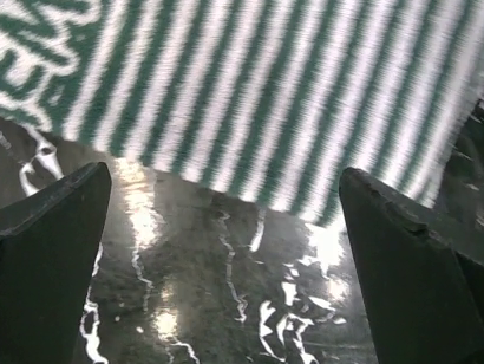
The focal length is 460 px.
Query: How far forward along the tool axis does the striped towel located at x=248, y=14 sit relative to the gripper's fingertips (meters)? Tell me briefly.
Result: 0.125 m or so.
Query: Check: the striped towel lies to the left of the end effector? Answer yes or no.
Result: no
